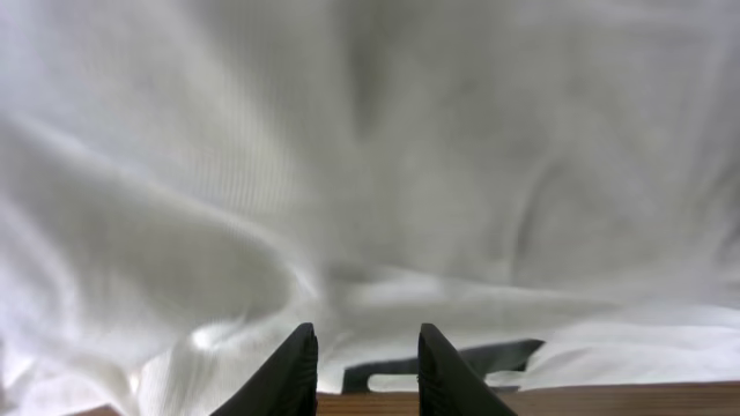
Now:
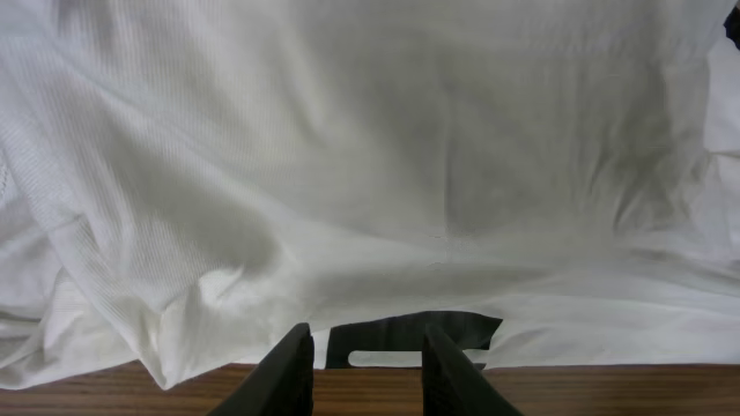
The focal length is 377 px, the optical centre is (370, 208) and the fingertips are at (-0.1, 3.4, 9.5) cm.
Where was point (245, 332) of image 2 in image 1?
[249, 369]
